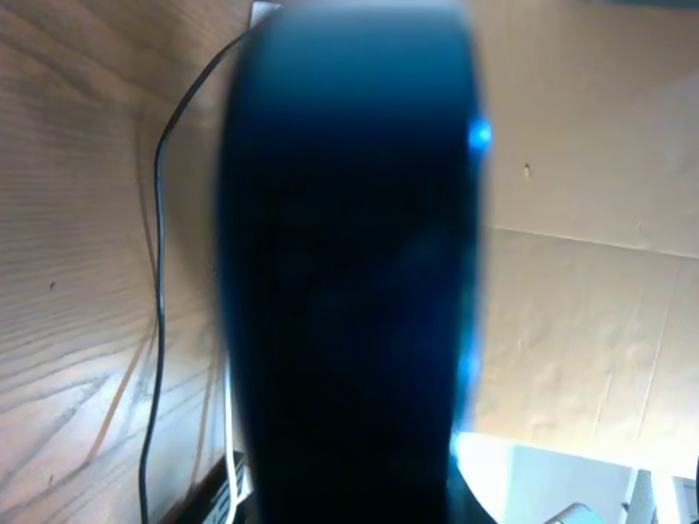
Question: Let me check the distance from the point at (x=88, y=96) to the point at (x=114, y=37). Use centimeters.
Answer: Roughly 4.5 cm.

Question: distance from camera to the point at (x=114, y=201)? Use centimeters.
Answer: About 32.7 cm.

Question: How far is the point at (x=150, y=434) from where the picture was taken? Use centimeters.
Answer: The camera is 42.6 cm from the point at (x=150, y=434).

Question: Less than 40 cm between the lens and the point at (x=497, y=236)? True or false?
Answer: False.

Question: distance from camera to the point at (x=88, y=96)? Use centimeters.
Answer: The point at (x=88, y=96) sits about 28.8 cm away.

Question: Which is nearer to the camera, would you say: the point at (x=114, y=37) or the point at (x=629, y=130)?
Answer: The point at (x=114, y=37) sits closer.

Question: Could you estimate how far the point at (x=134, y=165) is from the camera? Use centimeters.
Answer: 34.5 cm.

Question: Estimate the true distance between the point at (x=629, y=130) and the point at (x=497, y=236). Use centimeters.
Answer: I get 29.5 cm.

